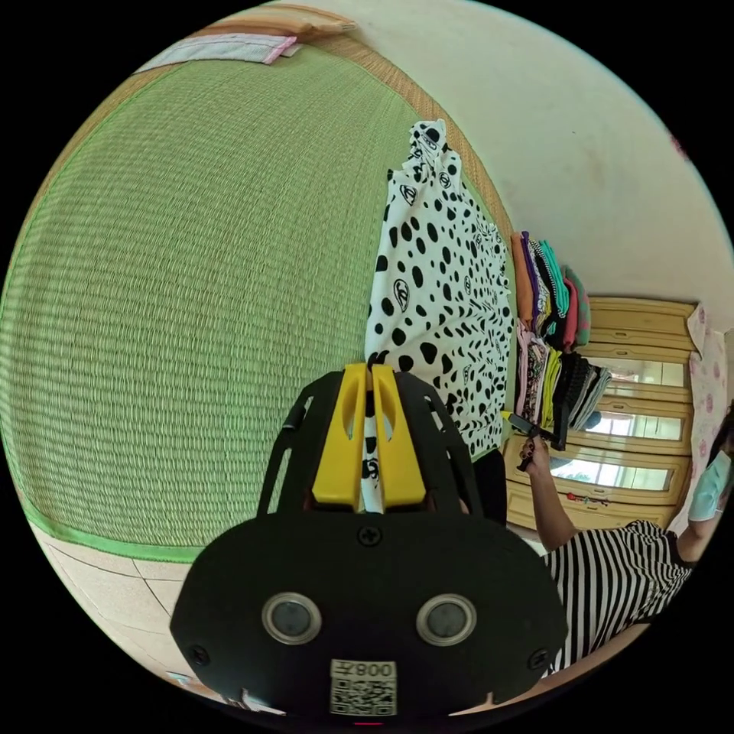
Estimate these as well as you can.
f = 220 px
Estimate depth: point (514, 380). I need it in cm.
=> That's 123.3 cm.
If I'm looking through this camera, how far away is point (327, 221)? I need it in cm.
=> About 27.0 cm from the camera.
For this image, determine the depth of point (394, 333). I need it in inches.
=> Roughly 14.2 in from the viewpoint.
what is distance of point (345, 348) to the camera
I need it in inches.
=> I'd estimate 12.1 in.
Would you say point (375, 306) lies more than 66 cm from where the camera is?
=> No
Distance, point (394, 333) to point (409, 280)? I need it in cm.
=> Looks like 12.6 cm.
